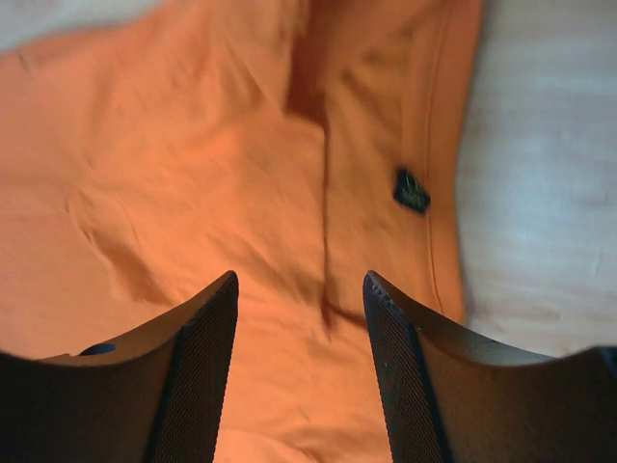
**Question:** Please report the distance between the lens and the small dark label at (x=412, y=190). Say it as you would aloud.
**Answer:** Sixteen centimetres.

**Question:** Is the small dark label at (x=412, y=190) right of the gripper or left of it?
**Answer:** Right.

